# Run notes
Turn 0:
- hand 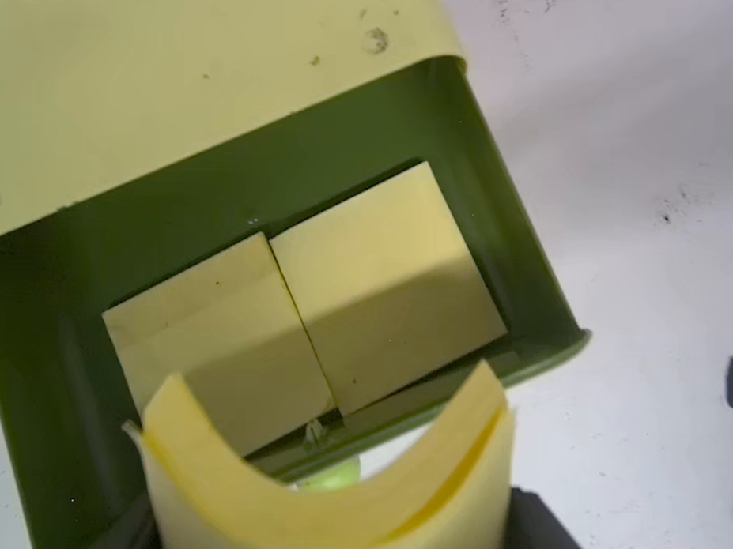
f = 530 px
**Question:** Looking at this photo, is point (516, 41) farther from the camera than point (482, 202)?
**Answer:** yes

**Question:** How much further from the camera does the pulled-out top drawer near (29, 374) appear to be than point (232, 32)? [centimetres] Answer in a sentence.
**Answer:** That's about 2.7 centimeters.

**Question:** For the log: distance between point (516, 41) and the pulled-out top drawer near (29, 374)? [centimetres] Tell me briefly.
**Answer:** About 38.8 centimeters apart.

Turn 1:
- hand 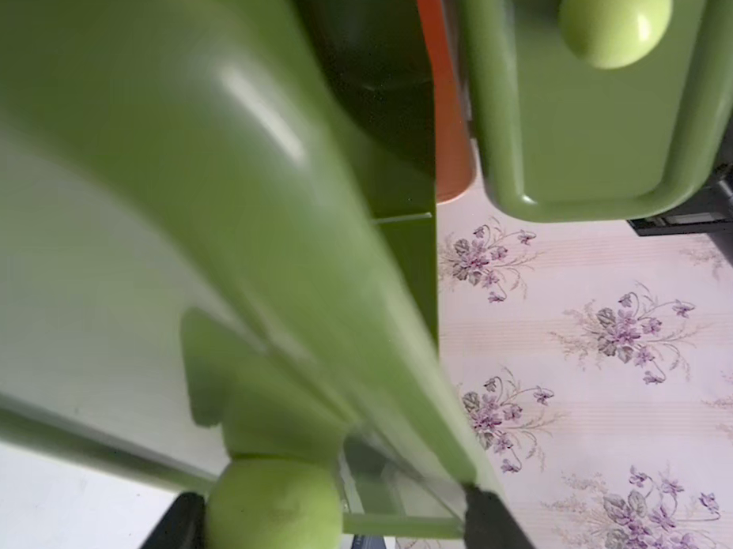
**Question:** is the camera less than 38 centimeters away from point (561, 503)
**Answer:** no

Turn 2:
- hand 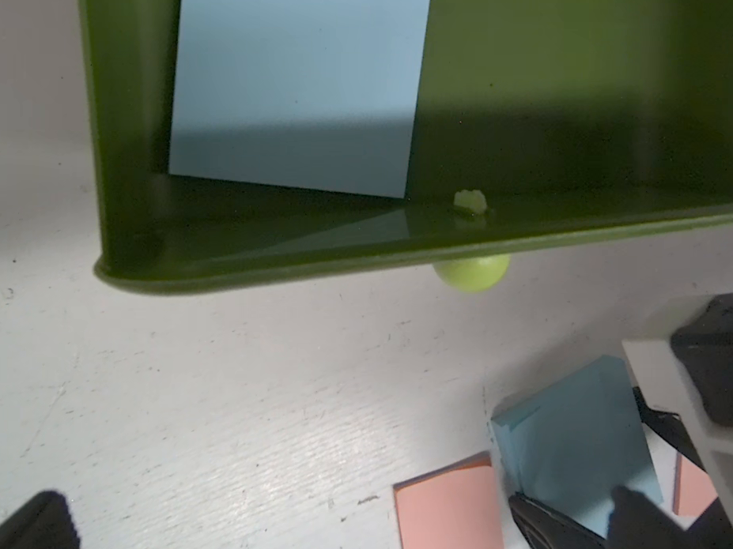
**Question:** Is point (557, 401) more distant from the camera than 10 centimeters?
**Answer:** yes

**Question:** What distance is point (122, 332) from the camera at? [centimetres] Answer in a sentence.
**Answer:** That's 21.4 centimeters.

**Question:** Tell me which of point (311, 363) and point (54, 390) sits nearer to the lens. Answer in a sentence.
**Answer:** Pretty sure it's point (54, 390).

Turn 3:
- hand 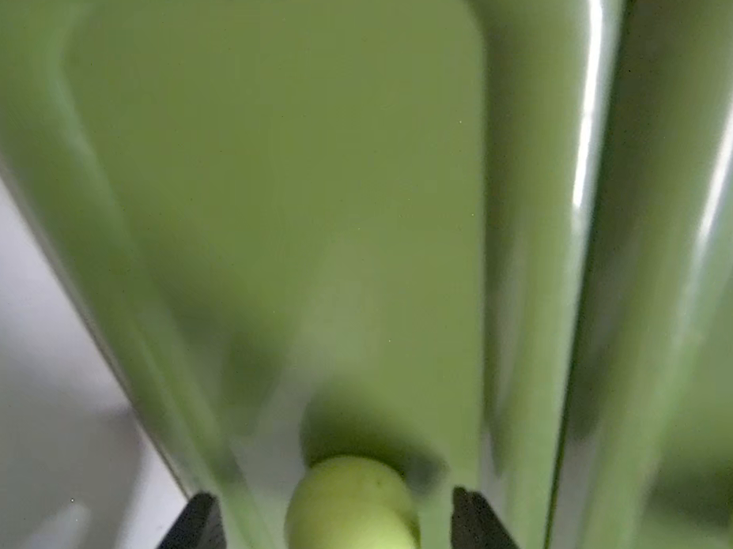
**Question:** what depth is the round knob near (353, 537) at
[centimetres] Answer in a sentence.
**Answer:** It's about 8.7 centimeters away.

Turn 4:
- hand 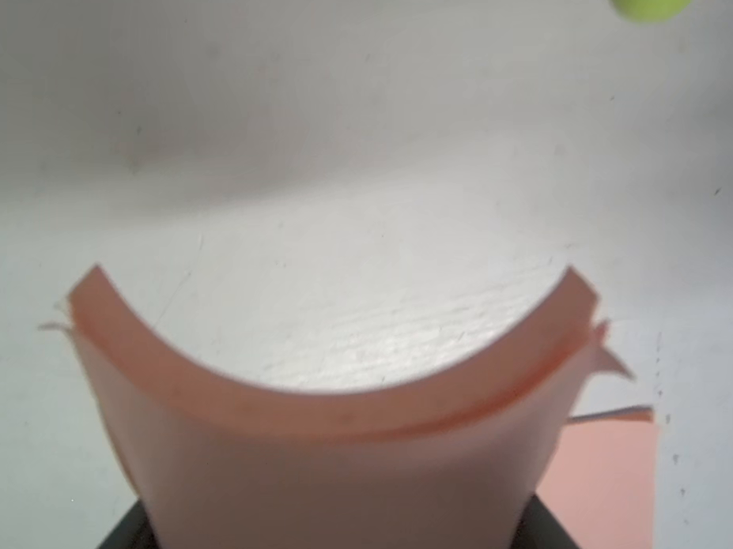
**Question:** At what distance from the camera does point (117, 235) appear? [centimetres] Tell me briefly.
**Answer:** Approximately 18.6 centimeters.

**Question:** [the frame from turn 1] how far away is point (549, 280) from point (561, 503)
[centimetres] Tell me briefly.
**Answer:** ~27.3 centimeters

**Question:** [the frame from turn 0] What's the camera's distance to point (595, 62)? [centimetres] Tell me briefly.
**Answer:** Estimated at 40.7 centimeters.

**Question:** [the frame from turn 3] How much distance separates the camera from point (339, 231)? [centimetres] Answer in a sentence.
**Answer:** I'd say 6.5 centimeters.

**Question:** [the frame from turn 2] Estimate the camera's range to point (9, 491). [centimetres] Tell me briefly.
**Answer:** Looks like 20.6 centimeters.

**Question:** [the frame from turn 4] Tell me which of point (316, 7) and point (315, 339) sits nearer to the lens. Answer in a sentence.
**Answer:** Pretty sure it's point (316, 7).

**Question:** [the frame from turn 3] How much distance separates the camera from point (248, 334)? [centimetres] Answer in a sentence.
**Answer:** The camera is 7.8 centimeters from point (248, 334).

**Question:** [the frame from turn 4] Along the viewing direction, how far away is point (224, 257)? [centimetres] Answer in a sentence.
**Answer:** The depth is 19.3 centimeters.

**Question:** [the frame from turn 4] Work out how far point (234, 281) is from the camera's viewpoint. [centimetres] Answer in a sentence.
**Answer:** That's 19.6 centimeters.

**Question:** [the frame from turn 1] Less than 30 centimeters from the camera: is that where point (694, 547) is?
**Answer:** no

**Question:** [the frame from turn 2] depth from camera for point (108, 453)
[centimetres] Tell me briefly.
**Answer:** About 21.7 centimeters.

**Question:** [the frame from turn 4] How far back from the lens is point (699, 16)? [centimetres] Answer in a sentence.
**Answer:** Point (699, 16) sits about 18.6 centimeters away.

